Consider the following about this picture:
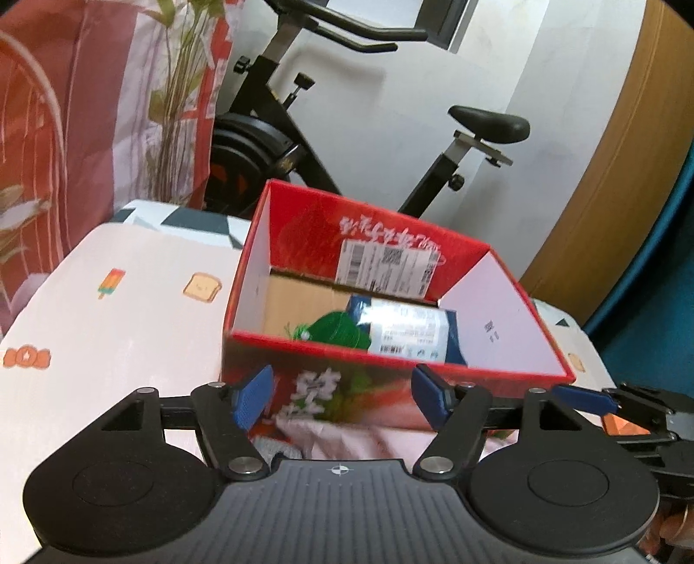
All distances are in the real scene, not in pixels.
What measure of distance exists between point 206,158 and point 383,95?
635 mm

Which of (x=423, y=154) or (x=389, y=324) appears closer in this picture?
(x=389, y=324)

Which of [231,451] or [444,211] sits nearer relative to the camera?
[231,451]

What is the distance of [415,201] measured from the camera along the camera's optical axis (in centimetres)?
91.4

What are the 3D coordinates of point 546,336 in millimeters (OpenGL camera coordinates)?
(212, -46, -285)

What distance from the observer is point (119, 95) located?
28.6cm

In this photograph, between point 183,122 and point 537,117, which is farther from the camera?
point 537,117

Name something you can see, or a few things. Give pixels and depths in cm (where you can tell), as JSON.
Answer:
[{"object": "white tablecloth", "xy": [130, 313], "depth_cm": 28.7}, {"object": "pale pink cloth", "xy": [347, 438]}, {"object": "blue-and-white wrapped pack", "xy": [408, 332], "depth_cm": 33.6}, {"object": "exercise bike", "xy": [304, 143], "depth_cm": 81.5}, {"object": "red cardboard box", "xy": [304, 391], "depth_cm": 19.7}]

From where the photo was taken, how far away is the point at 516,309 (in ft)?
1.08

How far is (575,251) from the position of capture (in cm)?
64.3

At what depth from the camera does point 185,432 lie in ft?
0.70

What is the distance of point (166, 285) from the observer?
33.5 cm

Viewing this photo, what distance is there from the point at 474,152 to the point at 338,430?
3.859 feet

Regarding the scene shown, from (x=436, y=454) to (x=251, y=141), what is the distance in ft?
2.87

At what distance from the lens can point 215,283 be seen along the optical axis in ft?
1.20

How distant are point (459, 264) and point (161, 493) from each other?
421mm

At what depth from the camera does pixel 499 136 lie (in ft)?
2.36

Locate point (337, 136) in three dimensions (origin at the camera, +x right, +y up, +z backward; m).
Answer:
(-0.014, 0.536, -1.035)
